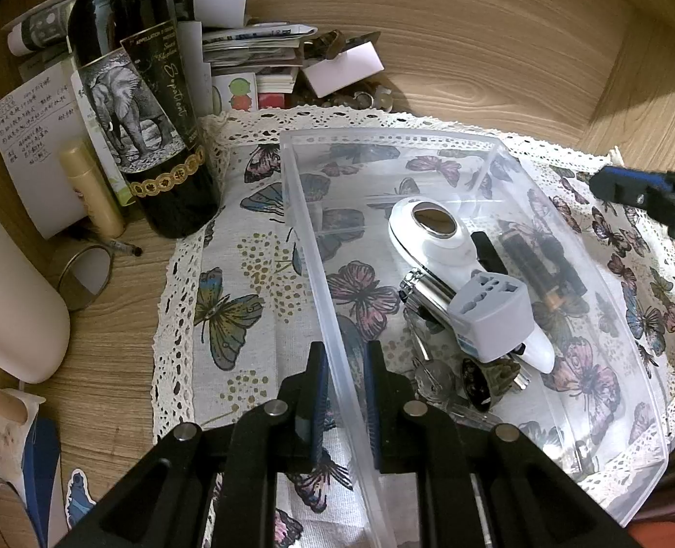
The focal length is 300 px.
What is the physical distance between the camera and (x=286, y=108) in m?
0.229

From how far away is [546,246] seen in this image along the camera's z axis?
173 mm

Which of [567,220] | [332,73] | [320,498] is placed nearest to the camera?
[320,498]

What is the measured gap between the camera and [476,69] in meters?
0.298

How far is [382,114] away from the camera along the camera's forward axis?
25.2 cm

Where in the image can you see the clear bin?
(446, 137)

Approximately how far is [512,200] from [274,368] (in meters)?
0.202

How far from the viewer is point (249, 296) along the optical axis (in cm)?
18.7

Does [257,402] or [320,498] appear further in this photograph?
[257,402]

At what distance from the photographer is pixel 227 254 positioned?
0.205 meters

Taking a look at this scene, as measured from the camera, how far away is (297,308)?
7.20 inches

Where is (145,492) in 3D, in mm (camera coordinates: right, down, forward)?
(-45, 50, 44)

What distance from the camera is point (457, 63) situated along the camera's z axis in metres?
0.292

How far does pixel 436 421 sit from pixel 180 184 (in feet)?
0.679

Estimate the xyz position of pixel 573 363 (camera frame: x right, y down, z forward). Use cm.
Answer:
(17.7, 6.8, 16.6)

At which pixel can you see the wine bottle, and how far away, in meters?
(139, 108), 0.127 meters

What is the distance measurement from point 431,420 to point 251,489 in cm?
4.9

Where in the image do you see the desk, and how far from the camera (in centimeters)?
(100, 351), 16.3 centimeters

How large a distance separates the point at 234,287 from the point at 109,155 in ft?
0.501

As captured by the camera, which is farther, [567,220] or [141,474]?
[567,220]
